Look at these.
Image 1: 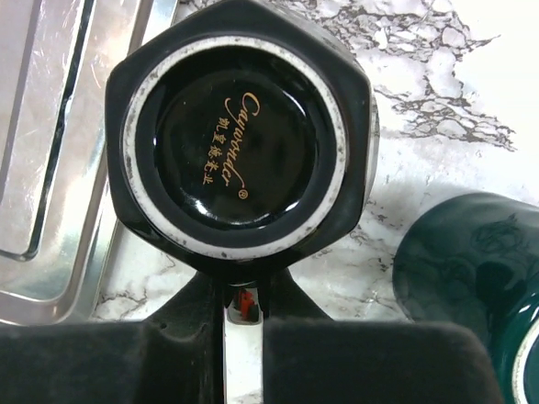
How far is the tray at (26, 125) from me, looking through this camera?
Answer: Approx. 18.0 centimetres
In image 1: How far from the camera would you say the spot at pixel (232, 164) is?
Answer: Approx. 8.1 centimetres
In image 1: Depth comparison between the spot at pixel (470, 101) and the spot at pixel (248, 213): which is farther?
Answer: The spot at pixel (470, 101)
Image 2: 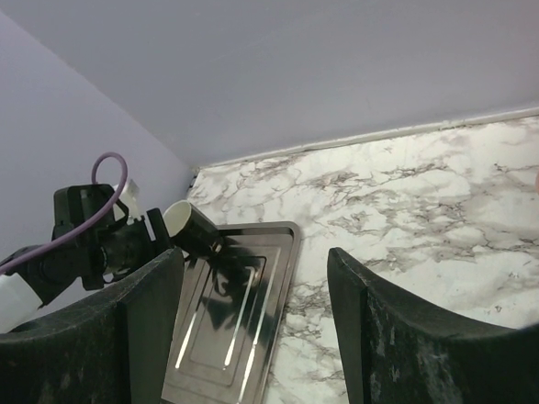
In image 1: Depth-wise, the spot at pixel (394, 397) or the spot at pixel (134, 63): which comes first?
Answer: The spot at pixel (394, 397)
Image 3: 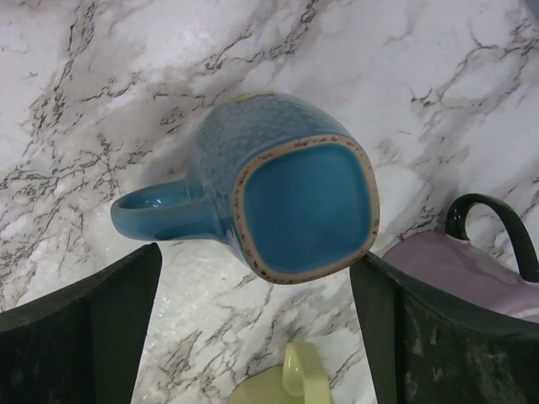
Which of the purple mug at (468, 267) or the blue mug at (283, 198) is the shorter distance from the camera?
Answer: The blue mug
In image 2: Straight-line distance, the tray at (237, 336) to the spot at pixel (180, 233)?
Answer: Approx. 20.2 centimetres
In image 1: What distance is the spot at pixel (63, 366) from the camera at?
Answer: Approx. 3.2 centimetres
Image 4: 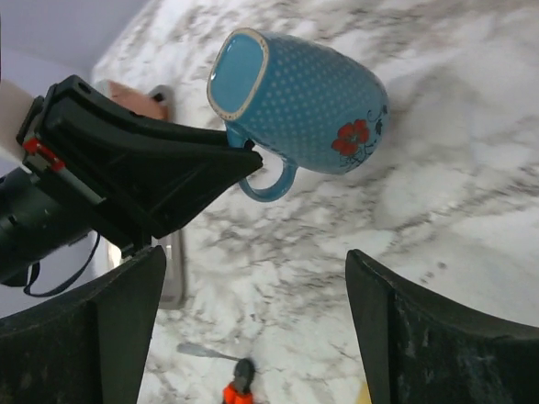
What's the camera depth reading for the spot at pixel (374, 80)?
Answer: Approx. 23.3 centimetres
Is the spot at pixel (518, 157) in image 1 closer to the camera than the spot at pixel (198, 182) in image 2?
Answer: Yes
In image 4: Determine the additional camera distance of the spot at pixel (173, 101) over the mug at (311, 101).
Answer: Approx. 35.6 centimetres
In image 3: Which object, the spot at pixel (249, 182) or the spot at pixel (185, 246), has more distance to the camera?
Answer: The spot at pixel (185, 246)
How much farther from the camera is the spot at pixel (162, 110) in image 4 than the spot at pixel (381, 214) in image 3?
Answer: 31.3 centimetres
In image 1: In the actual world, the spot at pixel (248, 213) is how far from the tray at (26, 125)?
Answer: Approx. 15.9 centimetres
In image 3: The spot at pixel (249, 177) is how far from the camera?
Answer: Approx. 11.6 centimetres
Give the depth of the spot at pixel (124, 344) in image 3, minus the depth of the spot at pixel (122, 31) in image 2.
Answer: -52.3 centimetres
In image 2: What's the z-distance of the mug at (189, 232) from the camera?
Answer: Approx. 64.4 centimetres
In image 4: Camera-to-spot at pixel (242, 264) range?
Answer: Approx. 43.3 centimetres
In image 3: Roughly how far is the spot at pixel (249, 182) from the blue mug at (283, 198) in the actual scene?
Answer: Approx. 1.3 centimetres
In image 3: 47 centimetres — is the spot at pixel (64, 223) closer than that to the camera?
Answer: Yes
